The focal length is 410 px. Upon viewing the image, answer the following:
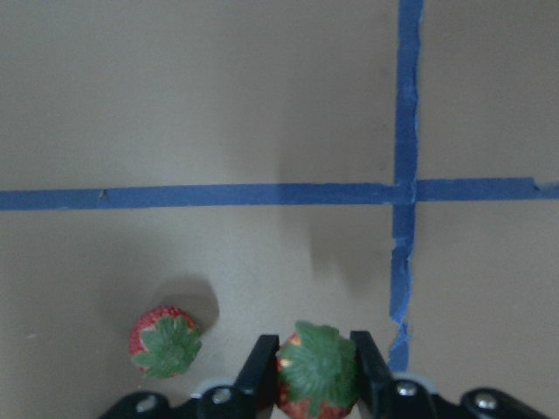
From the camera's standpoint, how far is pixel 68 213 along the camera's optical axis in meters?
0.192

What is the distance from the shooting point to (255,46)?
16.9 centimetres

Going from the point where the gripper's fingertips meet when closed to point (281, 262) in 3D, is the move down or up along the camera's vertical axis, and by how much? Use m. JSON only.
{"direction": "up", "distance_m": 0.034}

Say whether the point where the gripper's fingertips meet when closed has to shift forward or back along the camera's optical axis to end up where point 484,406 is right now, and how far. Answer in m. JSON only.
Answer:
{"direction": "back", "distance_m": 0.058}

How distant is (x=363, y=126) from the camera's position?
0.172 meters

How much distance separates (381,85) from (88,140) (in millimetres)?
131

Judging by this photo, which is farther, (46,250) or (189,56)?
(46,250)

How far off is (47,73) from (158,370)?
139 mm

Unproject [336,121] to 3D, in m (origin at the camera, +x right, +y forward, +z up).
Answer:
(0.024, 0.173, 0.038)

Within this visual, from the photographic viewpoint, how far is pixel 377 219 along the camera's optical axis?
0.180m

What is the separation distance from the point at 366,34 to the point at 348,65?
0.045 ft

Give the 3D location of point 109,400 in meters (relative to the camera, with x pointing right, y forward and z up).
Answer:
(-0.091, 0.214, -0.101)

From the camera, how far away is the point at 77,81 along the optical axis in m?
0.178

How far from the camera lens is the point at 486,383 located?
0.194m

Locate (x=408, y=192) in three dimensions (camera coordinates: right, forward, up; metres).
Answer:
(0.056, 0.177, 0.008)

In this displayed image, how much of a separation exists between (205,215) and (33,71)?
99 millimetres

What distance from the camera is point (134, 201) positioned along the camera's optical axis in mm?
188

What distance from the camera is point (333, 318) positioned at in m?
0.193

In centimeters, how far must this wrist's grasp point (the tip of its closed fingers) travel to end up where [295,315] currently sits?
3.5

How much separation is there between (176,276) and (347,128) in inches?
4.13

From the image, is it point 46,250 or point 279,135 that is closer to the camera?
point 279,135

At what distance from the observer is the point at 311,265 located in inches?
7.39

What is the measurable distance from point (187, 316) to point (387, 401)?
107 millimetres

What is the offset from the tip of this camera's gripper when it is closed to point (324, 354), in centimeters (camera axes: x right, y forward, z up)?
(0.2, -3.2, 1.2)

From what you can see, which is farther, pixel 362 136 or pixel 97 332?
pixel 97 332
